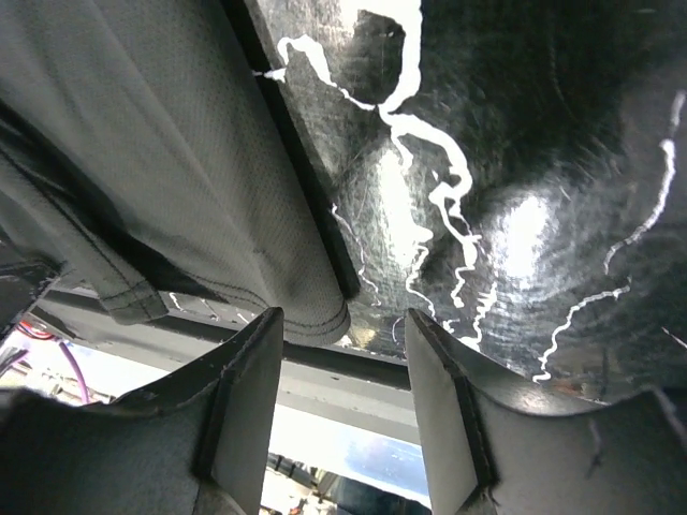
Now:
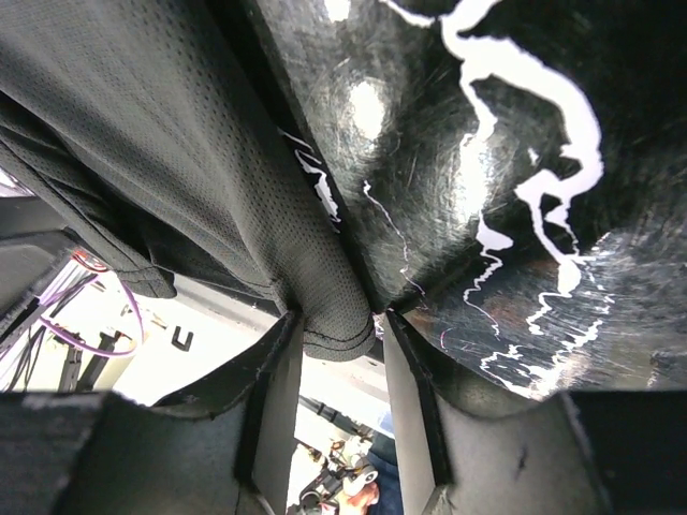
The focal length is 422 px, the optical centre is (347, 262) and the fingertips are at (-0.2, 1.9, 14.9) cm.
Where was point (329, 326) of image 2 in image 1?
[308, 315]
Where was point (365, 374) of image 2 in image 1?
[328, 394]
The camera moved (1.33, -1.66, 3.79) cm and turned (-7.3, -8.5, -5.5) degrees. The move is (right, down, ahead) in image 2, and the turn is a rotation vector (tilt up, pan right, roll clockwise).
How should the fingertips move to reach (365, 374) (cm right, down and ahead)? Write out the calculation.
Match in image 1: (328, 394)
Lens distortion: small
Without the rotation = (328, 394) rotated by (7.3, 8.5, 5.5) degrees = (381, 338)
Disparity in y = 338 - 374 = -36 px
Pixels from centre = 338 - 262 = 76 px
Depth = (focal length * move down - pixels from centre * move ahead) / disparity = (422 * (-1.66) - 76 * 3.79) / (-36) = (-700.52 - 288.04) / (-36) = -988.56 / (-36) = 27.5 cm
Right of the camera = (x - centre x) * depth / focal length = (365 - 347) * 27.5 / 422 = 1.2 cm
Down from the camera = (y - centre y) * depth / focal length = (374 - 262) * 27.5 / 422 = 7.3 cm
Offset = (right, down, depth) - fingertips = (1.2, 7.3, 27.5) - (-0.2, 1.9, 14.9) = (1.4, 5.4, 12.6) cm
Between the fingers? no
